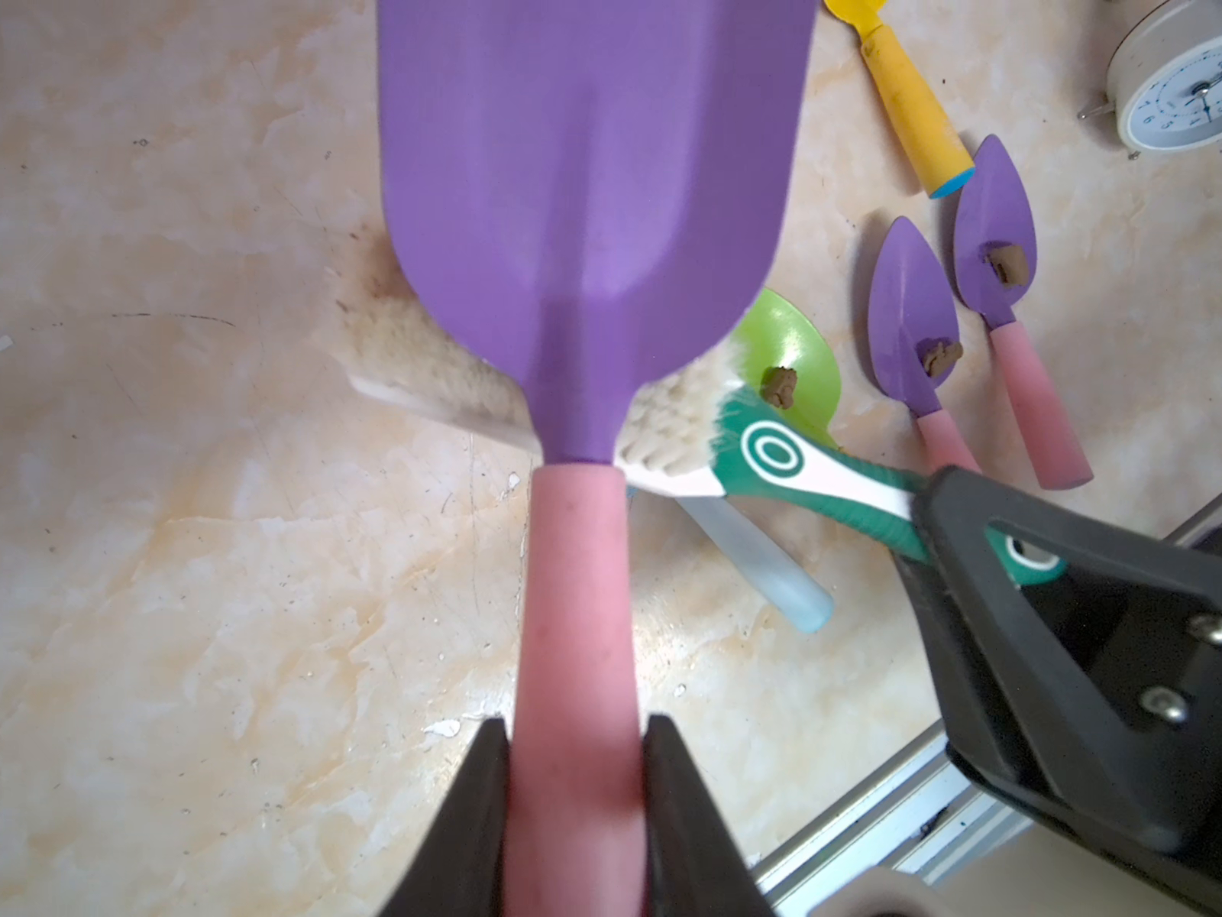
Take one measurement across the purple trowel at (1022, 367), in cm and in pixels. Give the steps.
True span ≈ 19.5 cm
Edge pixels: (976, 168), (1050, 488)
Span in the image = √((1050 - 976)² + (488 - 168)²) = 328 px
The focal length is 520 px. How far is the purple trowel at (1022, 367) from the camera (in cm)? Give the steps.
Depth = focal length · true span / span in the image = 520 · 19.5 / 328 = 30.9 cm
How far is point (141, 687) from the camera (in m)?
0.226
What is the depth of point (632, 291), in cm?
10.4
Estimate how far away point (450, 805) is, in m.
0.064
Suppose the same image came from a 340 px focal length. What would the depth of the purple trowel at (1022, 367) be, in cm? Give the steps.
Depth = focal length · true span / span in the image = 340 · 19.5 / 328 = 20.2 cm
